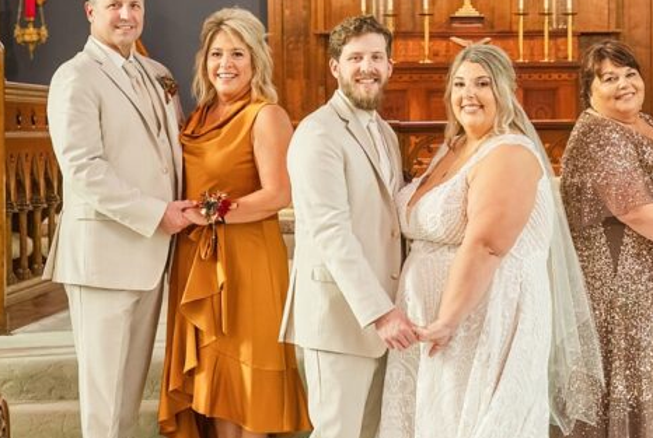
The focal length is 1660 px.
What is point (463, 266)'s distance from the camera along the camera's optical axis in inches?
166

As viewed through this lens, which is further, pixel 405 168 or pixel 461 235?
pixel 405 168

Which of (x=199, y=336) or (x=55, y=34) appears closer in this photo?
(x=199, y=336)

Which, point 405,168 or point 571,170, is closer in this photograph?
point 571,170

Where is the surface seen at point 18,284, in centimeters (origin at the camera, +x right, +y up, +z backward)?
(-136, -29, -744)

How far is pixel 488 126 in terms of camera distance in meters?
4.28

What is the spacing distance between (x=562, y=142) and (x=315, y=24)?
12.7ft

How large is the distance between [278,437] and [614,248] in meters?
1.42

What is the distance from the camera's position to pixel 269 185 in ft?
15.5

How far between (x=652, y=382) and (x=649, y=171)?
603 millimetres

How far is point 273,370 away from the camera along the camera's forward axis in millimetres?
4804

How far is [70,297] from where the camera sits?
4.84 metres

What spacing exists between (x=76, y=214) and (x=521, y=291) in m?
1.32

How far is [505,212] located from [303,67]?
25.2ft

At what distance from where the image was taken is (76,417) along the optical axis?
5.53m

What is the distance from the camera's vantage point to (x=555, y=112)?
10788 mm

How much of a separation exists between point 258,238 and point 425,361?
2.38 feet

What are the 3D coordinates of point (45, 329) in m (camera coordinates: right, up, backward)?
(-1.11, -0.44, -6.66)

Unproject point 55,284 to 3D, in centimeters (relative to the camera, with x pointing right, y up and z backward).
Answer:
(-135, -33, -836)

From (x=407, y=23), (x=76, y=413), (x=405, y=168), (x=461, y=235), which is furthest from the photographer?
(x=407, y=23)

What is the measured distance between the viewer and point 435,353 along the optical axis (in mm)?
4320

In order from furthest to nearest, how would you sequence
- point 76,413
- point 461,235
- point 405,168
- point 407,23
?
point 407,23
point 405,168
point 76,413
point 461,235

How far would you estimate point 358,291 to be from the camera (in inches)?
169
